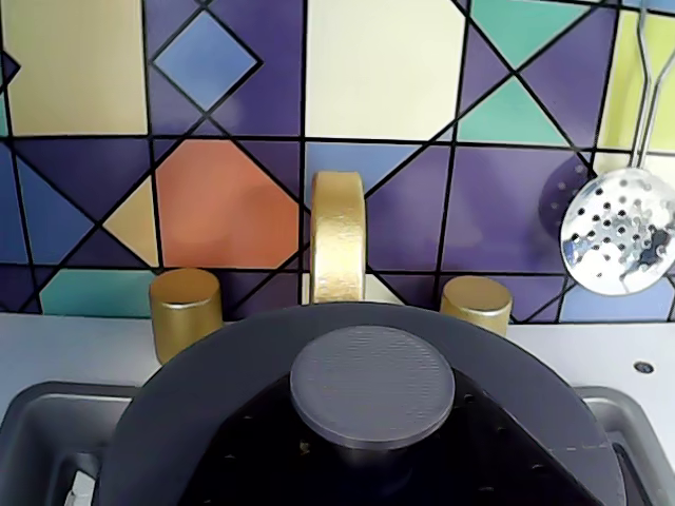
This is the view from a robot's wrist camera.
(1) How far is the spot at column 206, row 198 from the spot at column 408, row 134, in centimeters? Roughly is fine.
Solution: Approximately 9 cm.
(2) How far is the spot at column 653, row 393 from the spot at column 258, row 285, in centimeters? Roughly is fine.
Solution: Approximately 18 cm.
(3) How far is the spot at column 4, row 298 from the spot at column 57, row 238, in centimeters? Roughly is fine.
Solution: Approximately 4 cm.
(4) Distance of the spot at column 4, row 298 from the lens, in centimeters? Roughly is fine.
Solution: Around 31 cm.
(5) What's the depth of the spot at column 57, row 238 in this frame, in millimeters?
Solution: About 294 mm.
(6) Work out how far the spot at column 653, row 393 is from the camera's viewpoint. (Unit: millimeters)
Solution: 289 mm from the camera.
